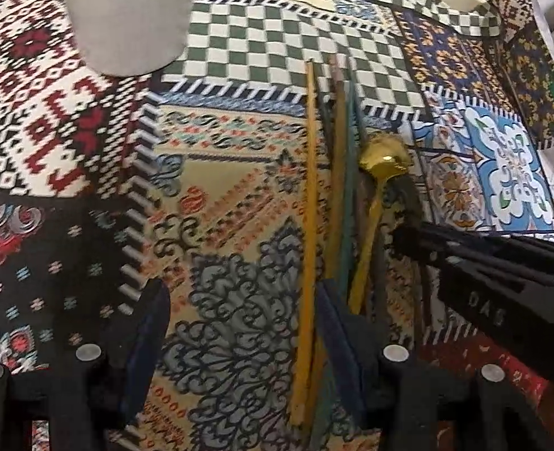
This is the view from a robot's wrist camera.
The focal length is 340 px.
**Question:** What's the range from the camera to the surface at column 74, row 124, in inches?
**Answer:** Approximately 6.9 inches.

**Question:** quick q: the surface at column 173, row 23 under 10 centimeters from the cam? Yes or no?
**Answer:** No.

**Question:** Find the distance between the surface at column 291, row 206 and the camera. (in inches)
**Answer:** 7.7 inches, roughly.

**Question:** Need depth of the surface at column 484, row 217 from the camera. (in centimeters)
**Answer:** Depth: 24.0 centimeters.

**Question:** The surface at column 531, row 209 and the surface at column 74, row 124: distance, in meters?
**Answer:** Looks like 0.384 meters.

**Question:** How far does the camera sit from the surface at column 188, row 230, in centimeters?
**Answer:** It's 17.5 centimeters away.

